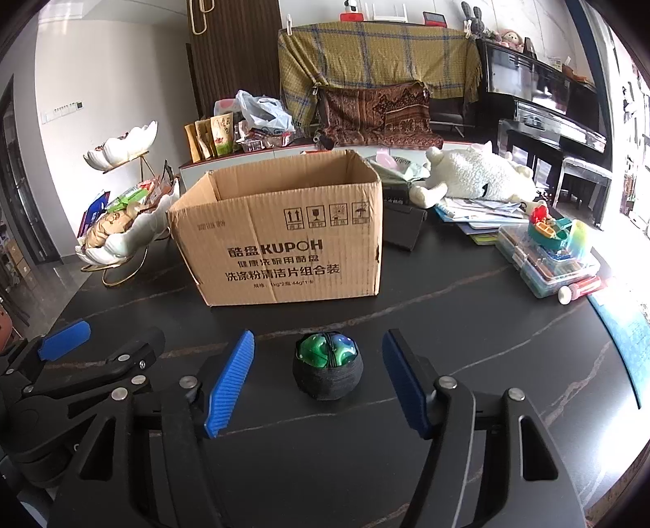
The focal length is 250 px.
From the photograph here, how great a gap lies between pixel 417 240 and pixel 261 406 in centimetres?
34.2

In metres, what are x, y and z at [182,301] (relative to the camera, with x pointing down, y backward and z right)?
(0.058, -0.341, -0.220)

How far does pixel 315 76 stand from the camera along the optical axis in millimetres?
1175

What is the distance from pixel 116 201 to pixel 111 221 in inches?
3.02

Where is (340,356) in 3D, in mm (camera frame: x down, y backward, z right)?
(74, -194, 13)

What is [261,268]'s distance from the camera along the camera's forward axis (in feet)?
0.917

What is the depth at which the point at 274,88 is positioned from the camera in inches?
53.19

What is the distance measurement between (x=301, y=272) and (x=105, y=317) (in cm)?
38.2

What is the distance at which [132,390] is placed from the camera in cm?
6.7

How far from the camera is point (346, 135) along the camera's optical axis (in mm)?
1289

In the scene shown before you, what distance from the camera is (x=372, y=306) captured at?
30.5cm

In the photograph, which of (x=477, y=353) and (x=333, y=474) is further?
(x=477, y=353)

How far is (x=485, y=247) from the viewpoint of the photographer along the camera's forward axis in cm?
36.9

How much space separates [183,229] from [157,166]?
9.845 ft

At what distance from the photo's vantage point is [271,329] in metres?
0.291

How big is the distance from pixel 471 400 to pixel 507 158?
593mm

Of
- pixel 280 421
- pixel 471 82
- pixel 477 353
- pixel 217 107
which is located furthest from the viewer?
pixel 217 107

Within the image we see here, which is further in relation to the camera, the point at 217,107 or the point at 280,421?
the point at 217,107

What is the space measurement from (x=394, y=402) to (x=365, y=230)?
0.564ft

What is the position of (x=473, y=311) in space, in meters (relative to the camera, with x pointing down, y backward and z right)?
(0.059, -0.273, 0.188)

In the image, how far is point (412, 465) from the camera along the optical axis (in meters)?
0.152

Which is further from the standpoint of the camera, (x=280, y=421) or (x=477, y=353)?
(x=477, y=353)

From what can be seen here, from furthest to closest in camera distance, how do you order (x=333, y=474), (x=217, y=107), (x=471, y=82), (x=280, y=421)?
1. (x=217, y=107)
2. (x=471, y=82)
3. (x=280, y=421)
4. (x=333, y=474)
